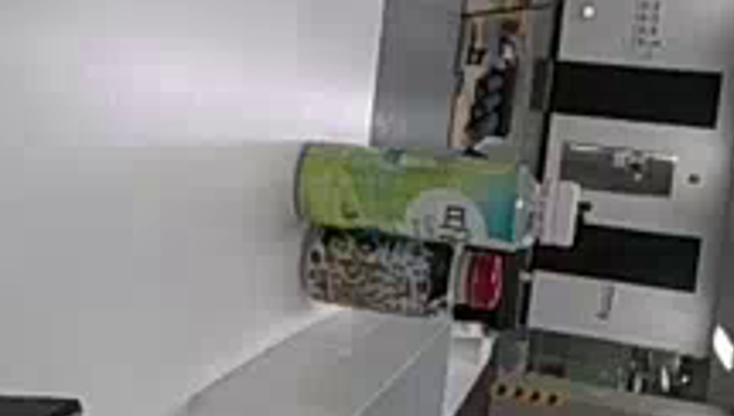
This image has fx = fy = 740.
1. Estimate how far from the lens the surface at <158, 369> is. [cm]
36.7
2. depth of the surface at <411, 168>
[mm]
466
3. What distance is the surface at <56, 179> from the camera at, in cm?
28.0
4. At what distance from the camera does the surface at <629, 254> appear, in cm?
831.2
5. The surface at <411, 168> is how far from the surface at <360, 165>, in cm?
3.4
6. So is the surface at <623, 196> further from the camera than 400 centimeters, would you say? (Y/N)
Y
